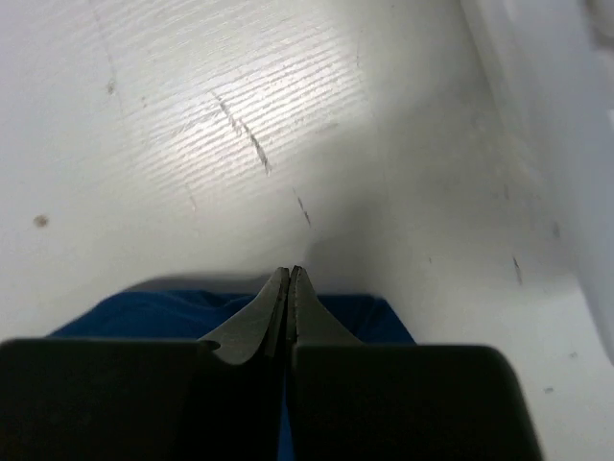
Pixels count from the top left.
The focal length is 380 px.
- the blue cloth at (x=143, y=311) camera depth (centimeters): 18.2
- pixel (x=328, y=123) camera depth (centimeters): 16.3
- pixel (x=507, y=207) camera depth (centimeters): 16.9
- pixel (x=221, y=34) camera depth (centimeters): 15.6
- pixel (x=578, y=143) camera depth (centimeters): 15.8
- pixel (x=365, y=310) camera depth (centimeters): 18.1
